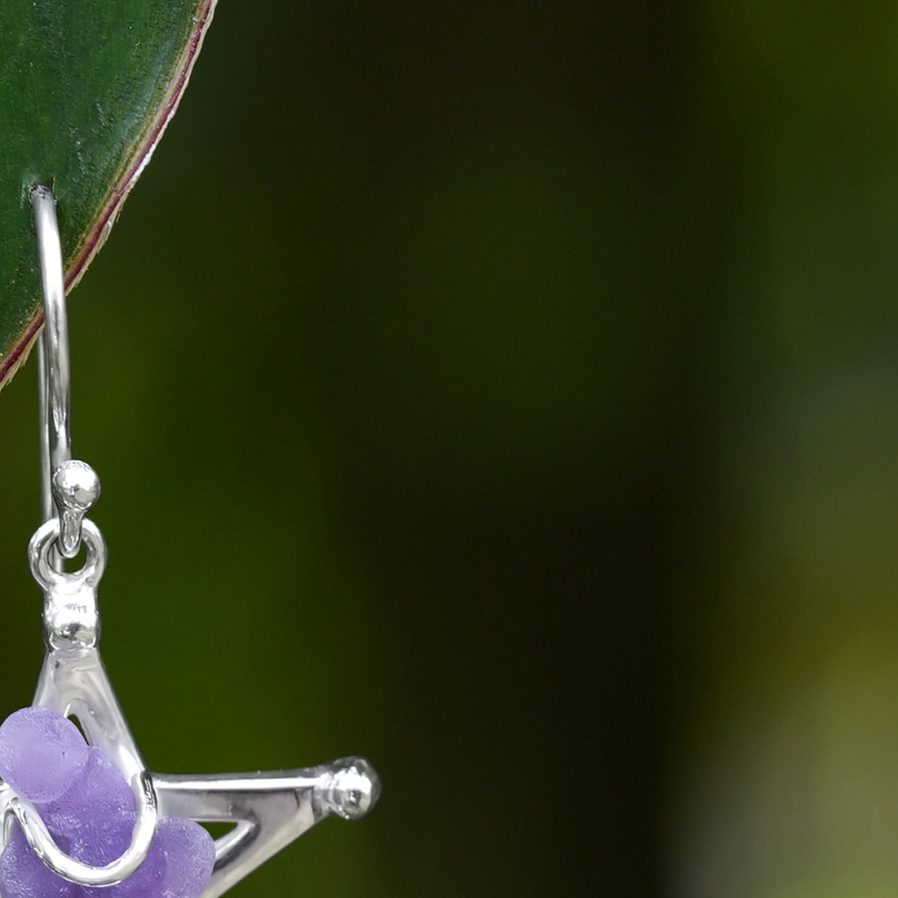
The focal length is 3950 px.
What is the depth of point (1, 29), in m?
0.15
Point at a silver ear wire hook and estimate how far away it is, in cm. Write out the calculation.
Pixel: (59, 390)
Opposite edges: (44, 184), (69, 555)
Size in the image = √((69 − 44)² + (555 − 184)²) = 372 px
True size ≈ 1.6 cm
Distance = focal length × true size / size in the image = 3950 × 1.6 / 372 = 17.0 cm
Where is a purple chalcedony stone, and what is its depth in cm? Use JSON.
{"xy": [94, 838], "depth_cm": 16.9}
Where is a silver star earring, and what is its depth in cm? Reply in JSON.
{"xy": [79, 825], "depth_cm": 16.9}
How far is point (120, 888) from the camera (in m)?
0.17
